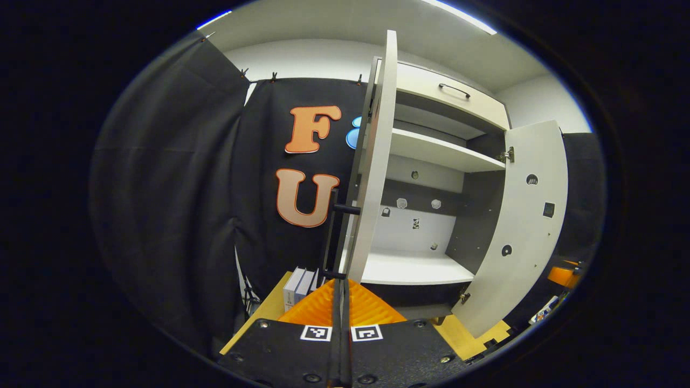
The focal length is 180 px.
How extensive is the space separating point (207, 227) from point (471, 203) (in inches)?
47.72

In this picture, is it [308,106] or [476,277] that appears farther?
[308,106]

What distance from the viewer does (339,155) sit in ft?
2.59

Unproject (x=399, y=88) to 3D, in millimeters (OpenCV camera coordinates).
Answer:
(142, -316, 344)

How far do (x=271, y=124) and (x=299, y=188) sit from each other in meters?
0.43

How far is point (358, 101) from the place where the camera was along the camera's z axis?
0.75 metres

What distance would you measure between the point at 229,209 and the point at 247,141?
17.09 inches

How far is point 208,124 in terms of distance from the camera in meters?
0.55

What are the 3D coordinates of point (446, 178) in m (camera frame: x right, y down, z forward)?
(0.420, -0.088, 0.617)

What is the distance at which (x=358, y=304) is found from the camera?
3.46 inches

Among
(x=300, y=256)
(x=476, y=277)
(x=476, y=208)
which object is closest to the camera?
(x=476, y=277)

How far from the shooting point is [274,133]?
791 millimetres

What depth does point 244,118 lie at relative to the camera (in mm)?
763

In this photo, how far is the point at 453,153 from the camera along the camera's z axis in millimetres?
393

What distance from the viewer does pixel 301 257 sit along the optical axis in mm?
872

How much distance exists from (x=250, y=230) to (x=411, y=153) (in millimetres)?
889

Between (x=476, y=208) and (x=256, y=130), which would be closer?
(x=476, y=208)

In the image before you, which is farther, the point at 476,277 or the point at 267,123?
the point at 267,123

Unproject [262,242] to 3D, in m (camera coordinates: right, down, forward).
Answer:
(-0.470, 0.300, 0.885)

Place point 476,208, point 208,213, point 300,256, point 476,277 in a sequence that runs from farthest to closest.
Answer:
point 300,256 → point 208,213 → point 476,208 → point 476,277

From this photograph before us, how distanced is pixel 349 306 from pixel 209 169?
35.13 inches

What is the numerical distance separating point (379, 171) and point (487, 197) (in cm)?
56.2

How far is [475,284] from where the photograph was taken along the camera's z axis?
361 mm
